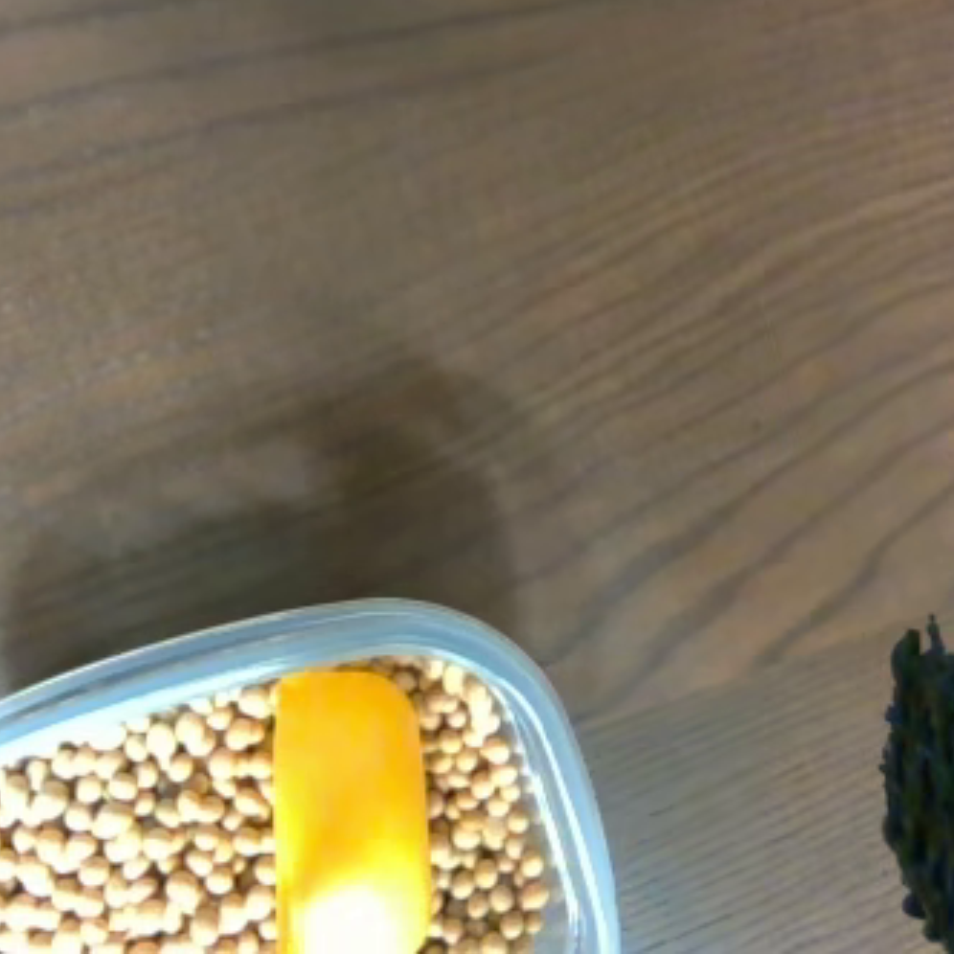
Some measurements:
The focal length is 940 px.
Lining my fingers up with the bowl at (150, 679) takes a sideways move of 2 inches to the left.
Projected onto the approach axis, the distance from the fingertips to the yellow scoop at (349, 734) comes to 3 inches.
In the pointing direction, the distance still to close between the jaws and the bowl is 3 inches.
